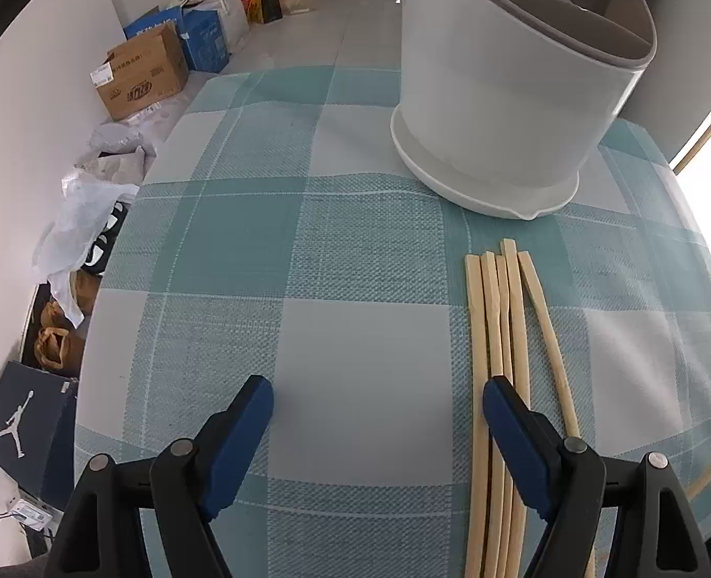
Q: checking depth order, pixel x=341, y=86 or pixel x=201, y=156 nearer the camera?
a: pixel x=341, y=86
b: pixel x=201, y=156
A: b
Q: How far from the camera would you say pixel x=570, y=284 is?
a: 2.2 inches
b: 5.4 inches
c: 8.4 inches
d: 3.4 inches
A: b
Q: Could you estimate how far pixel x=622, y=181 is from the camera?
a: 3.7 inches
b: 2.0 inches
c: 6.8 inches
d: 12.3 inches
A: c
Q: Checking: how far is pixel x=341, y=86 from pixel x=551, y=158?
a: 4.2 inches
b: 2.8 inches
c: 10.0 inches
d: 6.5 inches
A: d
Q: please estimate depth for pixel x=551, y=158
a: 4.2 inches
b: 2.1 inches
A: a
Q: How far apart, point to point, are pixel x=570, y=284 and pixel x=146, y=317?
a: 8.3 inches
b: 15.9 inches
A: a
Q: Give an estimate of the distance between pixel x=622, y=181 and pixel x=281, y=419.
a: 15.7 inches
b: 10.8 inches
A: b
